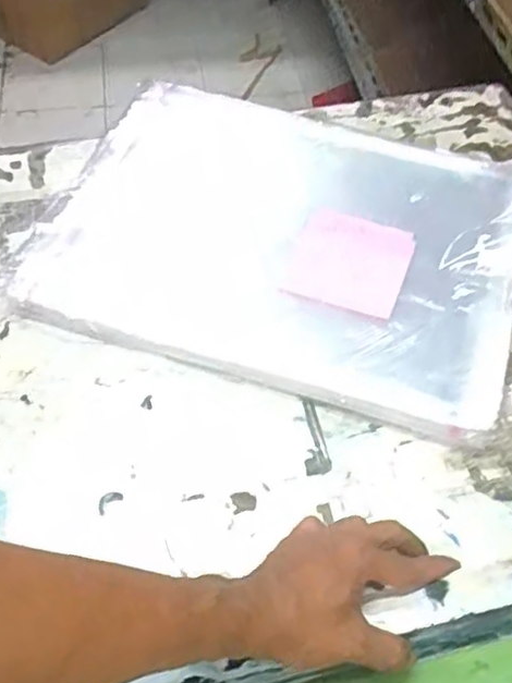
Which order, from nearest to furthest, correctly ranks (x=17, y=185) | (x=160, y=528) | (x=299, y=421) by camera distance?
(x=160, y=528)
(x=299, y=421)
(x=17, y=185)

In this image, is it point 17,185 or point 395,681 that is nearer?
point 395,681

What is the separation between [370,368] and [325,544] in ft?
0.61

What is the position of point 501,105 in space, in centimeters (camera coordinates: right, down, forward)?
(28.2, -27.1, 80.4)

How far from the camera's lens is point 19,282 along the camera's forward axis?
62.9cm

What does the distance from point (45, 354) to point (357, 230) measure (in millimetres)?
302

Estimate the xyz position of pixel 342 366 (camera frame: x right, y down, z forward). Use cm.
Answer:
(7.4, 2.1, 60.0)

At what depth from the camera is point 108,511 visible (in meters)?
0.54

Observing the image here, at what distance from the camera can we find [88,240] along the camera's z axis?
647mm

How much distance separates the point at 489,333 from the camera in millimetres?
599

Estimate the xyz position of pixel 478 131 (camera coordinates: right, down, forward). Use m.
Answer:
(0.248, -0.234, 0.780)

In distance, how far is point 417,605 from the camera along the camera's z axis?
46.3 cm

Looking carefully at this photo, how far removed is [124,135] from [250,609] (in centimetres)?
50.4

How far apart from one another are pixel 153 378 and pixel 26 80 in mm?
1662

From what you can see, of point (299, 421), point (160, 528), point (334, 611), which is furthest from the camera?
point (299, 421)

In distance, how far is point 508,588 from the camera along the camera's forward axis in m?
0.47

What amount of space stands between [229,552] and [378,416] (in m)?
0.16

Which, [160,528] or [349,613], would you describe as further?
[160,528]

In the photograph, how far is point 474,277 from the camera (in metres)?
0.63

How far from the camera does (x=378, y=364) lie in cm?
59.8

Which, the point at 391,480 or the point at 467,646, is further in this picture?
the point at 391,480

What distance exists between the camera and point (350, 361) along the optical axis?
60.2cm

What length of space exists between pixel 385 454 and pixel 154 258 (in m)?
0.27
